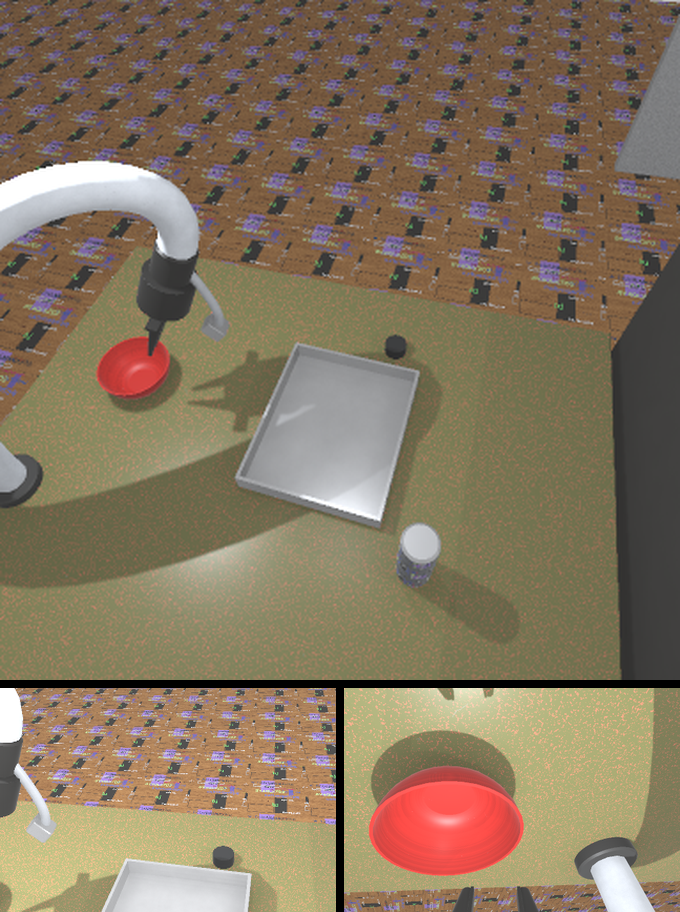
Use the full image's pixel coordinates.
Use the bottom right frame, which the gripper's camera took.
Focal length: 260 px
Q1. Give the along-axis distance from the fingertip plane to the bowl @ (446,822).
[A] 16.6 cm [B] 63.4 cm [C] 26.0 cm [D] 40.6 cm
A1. A

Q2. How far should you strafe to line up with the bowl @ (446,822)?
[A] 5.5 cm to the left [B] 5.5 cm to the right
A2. A

